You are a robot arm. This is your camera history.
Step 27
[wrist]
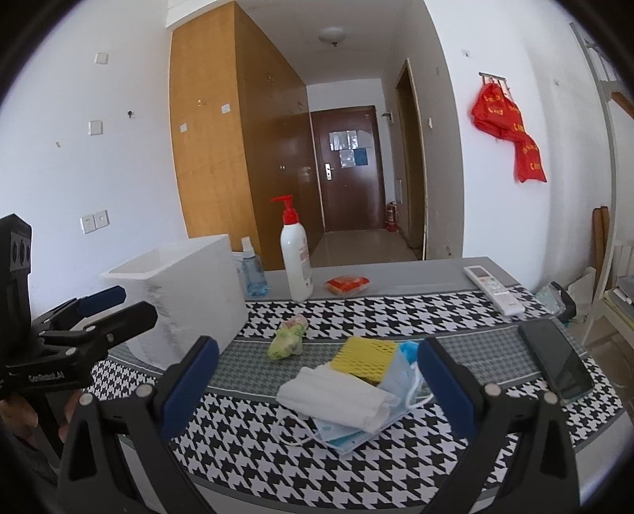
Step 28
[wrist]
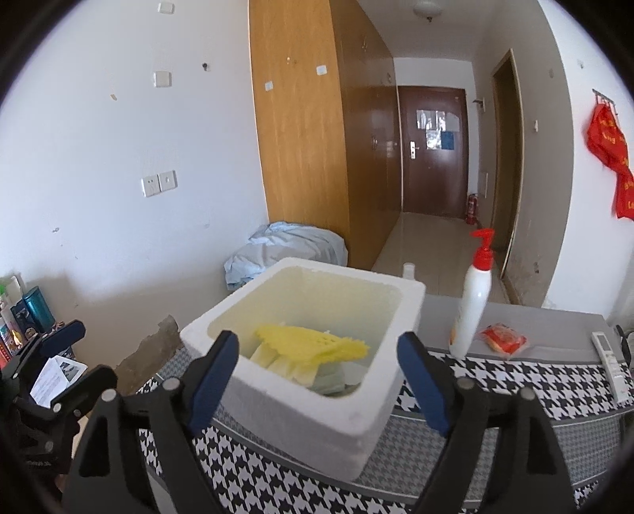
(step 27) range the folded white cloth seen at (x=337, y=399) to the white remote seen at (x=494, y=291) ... 0.341 m
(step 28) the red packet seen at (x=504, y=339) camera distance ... 0.301 m
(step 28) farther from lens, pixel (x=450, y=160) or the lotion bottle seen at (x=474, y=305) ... Pixel (x=450, y=160)
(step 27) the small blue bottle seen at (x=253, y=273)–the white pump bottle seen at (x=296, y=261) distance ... 0.115 m
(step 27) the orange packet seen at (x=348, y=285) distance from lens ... 0.457 m
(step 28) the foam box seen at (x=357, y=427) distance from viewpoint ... 0.112 m
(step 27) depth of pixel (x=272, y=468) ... 0.167 m
